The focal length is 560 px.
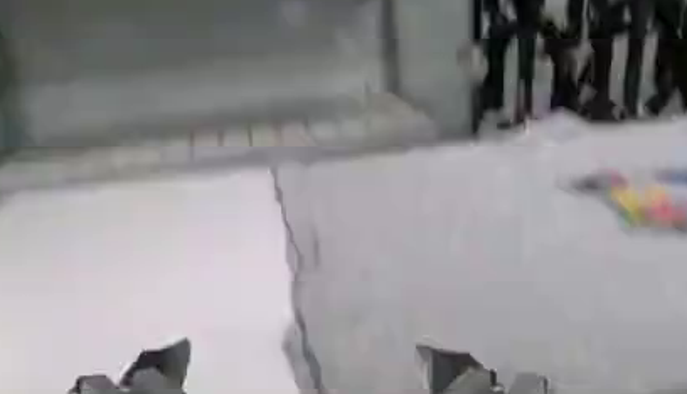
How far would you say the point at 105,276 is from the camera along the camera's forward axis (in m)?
0.439

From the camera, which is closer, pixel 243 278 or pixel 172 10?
pixel 243 278

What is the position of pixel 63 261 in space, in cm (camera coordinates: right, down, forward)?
(-25.1, 5.8, 46.6)

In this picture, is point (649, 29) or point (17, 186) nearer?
point (17, 186)

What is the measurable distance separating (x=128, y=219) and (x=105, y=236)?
40mm

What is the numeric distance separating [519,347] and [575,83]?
3.031ft

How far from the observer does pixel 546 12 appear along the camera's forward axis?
1193mm

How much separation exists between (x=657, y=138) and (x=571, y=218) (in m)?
0.259

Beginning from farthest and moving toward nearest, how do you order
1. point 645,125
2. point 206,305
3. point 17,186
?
1. point 17,186
2. point 645,125
3. point 206,305

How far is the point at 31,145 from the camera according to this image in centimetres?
122.8

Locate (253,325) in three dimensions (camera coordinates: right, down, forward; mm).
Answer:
(-61, 86, 364)

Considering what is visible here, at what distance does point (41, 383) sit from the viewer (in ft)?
1.025

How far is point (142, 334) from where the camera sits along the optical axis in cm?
35.8

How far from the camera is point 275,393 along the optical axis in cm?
30.0

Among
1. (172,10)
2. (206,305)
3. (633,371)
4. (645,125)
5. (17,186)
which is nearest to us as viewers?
(633,371)

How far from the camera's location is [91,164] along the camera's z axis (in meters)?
1.031

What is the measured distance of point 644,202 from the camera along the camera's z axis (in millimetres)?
516

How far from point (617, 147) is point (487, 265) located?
12.89 inches

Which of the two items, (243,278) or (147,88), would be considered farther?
(147,88)

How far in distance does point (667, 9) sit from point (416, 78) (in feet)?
1.919

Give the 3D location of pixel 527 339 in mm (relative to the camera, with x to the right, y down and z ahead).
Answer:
(106, 83, 337)

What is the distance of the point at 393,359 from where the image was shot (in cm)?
32.4

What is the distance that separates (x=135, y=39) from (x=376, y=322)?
1153mm
